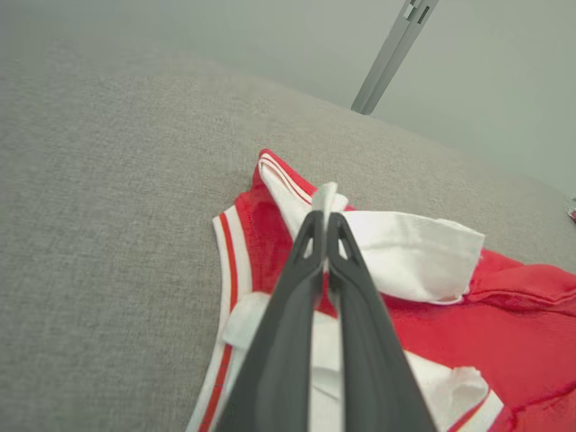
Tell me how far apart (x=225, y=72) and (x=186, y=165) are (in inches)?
6.60

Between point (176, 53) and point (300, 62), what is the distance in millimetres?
356

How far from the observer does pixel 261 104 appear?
0.933 feet

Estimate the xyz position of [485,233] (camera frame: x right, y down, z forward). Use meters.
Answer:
(0.186, 0.017, 0.261)

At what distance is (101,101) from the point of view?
8.21 inches

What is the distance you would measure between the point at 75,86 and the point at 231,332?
0.205 m

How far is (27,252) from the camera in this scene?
13.2 centimetres

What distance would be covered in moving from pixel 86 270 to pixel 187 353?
0.058 metres

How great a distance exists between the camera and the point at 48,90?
0.200 m

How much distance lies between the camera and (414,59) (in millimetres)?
608

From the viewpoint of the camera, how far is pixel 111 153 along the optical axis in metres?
0.180

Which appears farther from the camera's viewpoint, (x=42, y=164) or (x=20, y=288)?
(x=42, y=164)

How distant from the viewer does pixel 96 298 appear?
13.0 centimetres

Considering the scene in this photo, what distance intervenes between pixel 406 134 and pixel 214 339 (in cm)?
36.0

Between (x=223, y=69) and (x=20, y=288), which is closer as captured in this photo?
(x=20, y=288)

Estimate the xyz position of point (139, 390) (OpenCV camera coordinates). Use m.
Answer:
(-0.056, 0.066, 0.116)

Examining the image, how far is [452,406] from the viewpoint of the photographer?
13.8 centimetres

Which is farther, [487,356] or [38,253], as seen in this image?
[487,356]

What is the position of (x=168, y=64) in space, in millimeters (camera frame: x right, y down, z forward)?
(-112, -143, 278)

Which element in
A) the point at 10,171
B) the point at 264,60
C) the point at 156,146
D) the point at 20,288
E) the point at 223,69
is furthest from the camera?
the point at 264,60

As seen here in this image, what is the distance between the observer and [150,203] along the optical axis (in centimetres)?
16.7

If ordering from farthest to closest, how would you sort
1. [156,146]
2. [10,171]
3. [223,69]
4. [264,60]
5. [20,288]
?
[264,60]
[223,69]
[156,146]
[10,171]
[20,288]

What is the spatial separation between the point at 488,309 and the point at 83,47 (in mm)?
380
